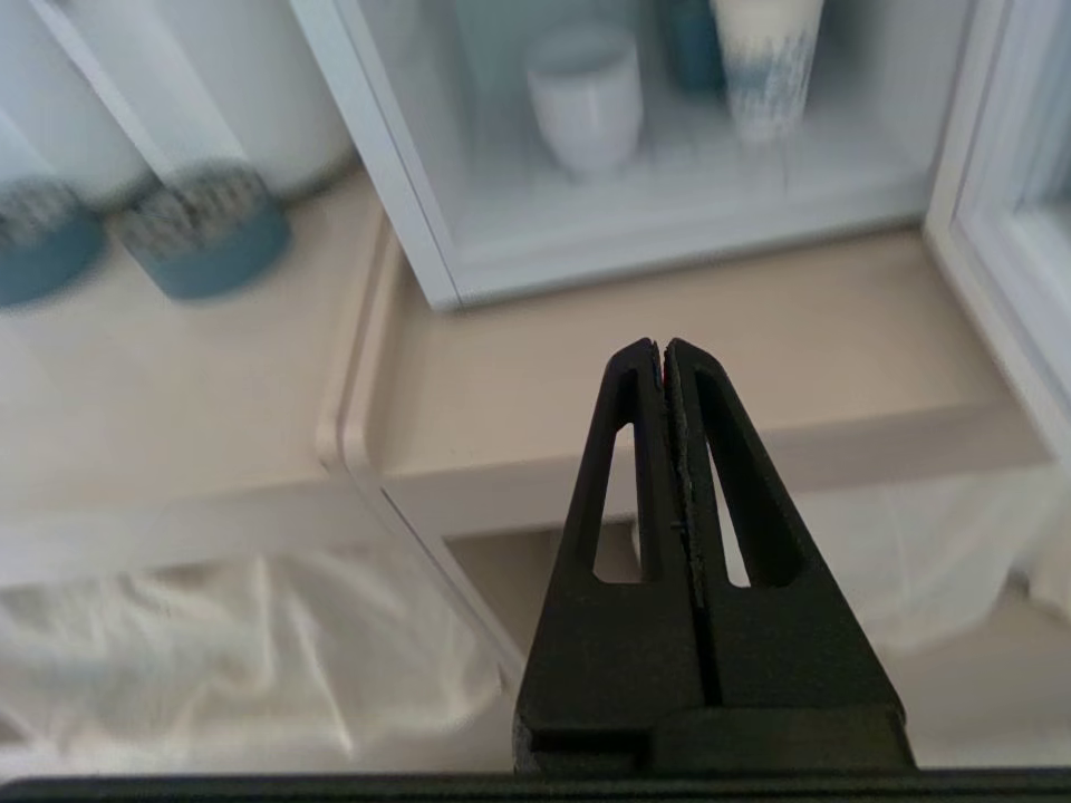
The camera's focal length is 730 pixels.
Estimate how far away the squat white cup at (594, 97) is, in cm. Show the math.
Actual size ≈ 7.3 cm
Edge pixels: (531, 104), (641, 93)
Size in the image = √((641 - 531)² + (104 - 93)²) = 111 px
Depth = focal length × actual size / size in the image = 730 × 7.3 / 111 = 48.0 cm
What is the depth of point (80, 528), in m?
0.484
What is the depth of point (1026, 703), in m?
0.961
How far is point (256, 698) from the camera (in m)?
0.858
